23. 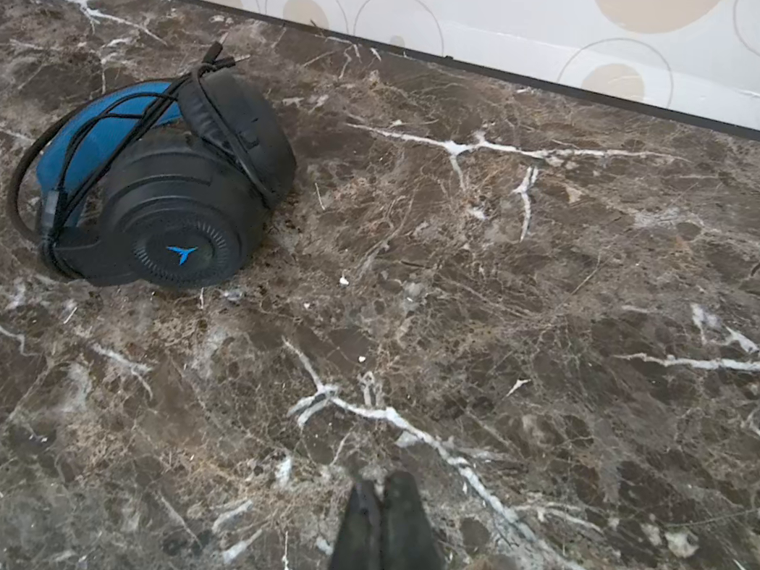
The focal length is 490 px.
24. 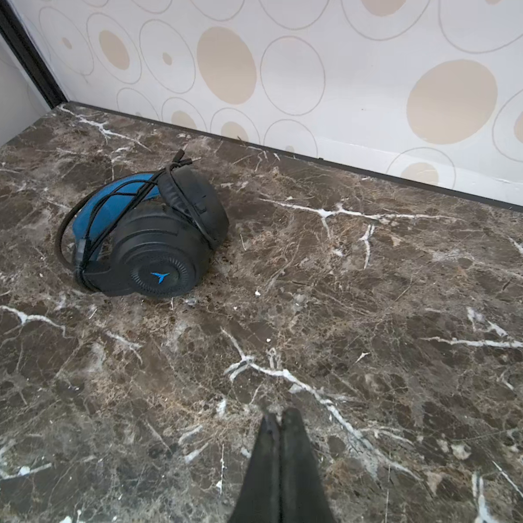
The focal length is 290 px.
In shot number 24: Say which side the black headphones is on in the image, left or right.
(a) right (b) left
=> b
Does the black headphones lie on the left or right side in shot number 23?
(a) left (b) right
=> a
